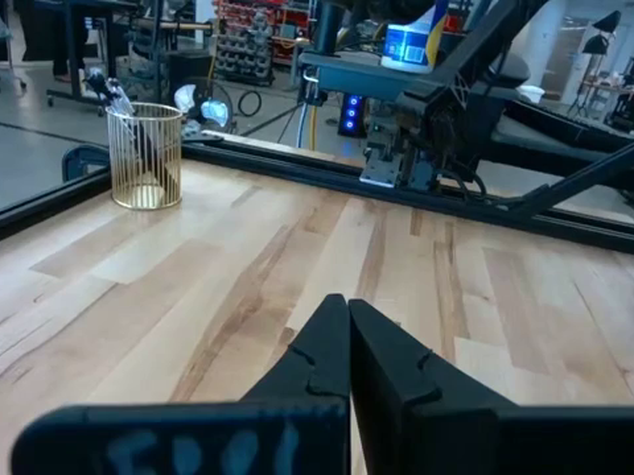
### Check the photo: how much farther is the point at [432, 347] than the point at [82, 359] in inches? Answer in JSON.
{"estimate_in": 2.4}

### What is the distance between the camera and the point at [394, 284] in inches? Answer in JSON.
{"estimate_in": 15.9}

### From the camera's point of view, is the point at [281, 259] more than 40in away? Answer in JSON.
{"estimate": false}

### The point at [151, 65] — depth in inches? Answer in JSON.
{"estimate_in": 146.0}

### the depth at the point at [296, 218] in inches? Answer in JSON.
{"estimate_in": 19.9}

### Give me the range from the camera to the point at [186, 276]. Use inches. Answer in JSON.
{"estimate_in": 14.4}

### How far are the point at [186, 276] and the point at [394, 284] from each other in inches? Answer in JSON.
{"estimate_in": 7.4}

